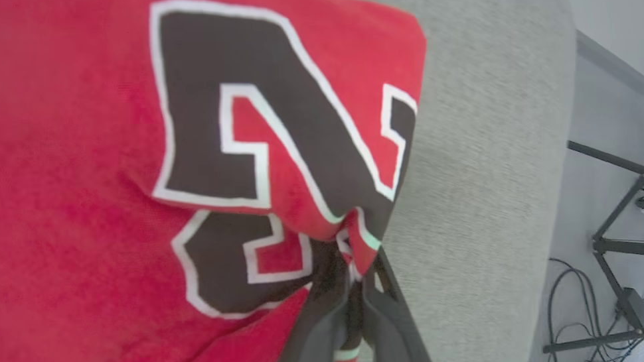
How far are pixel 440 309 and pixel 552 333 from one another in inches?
42.42

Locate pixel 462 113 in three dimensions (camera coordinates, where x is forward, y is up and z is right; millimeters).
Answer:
(199, 42, 88)

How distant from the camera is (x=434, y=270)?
0.605 ft

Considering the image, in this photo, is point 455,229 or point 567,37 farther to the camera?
point 567,37

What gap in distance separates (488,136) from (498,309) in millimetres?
114

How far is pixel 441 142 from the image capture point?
19.1cm

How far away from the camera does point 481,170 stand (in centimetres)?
20.2

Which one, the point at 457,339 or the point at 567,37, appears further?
the point at 567,37

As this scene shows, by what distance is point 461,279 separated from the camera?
19.1 cm

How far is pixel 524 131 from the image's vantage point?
0.724 ft

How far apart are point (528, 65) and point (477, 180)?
0.342 ft

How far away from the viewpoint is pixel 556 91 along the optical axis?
0.783 ft

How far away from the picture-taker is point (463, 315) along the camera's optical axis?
0.190 m

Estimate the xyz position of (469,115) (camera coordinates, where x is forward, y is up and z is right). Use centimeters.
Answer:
(20.1, 4.1, 9.4)

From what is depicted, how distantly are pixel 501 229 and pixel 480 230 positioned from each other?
19 millimetres

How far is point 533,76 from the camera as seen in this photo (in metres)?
0.229

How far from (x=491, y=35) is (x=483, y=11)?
0.057 feet

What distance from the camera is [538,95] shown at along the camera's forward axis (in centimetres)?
23.0

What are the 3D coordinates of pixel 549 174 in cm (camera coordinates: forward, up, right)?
(22.7, 0.5, 16.9)

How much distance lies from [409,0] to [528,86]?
4.33 inches
